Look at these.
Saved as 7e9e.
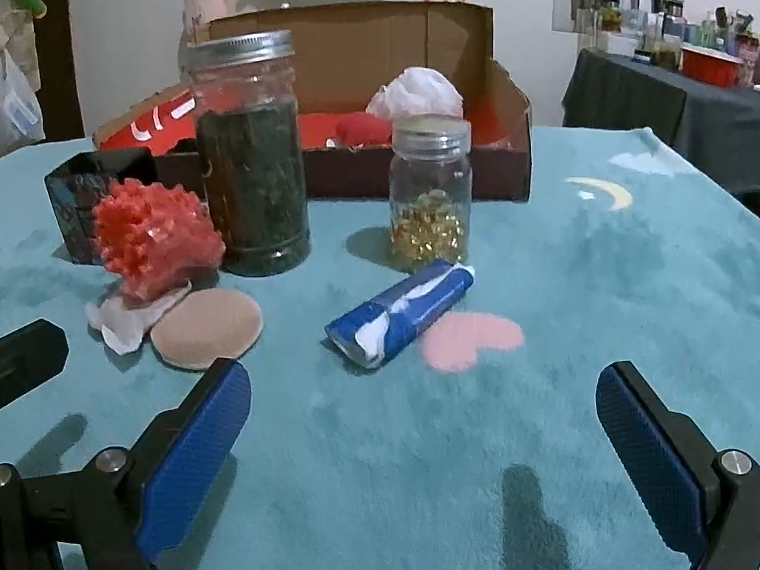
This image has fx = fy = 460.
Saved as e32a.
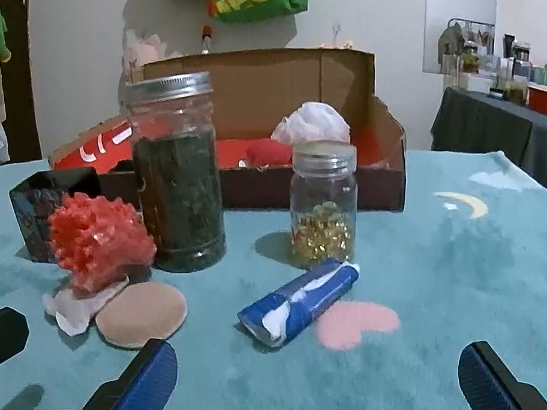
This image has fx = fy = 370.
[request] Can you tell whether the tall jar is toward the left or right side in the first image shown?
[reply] Left
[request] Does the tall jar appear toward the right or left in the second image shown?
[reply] Left
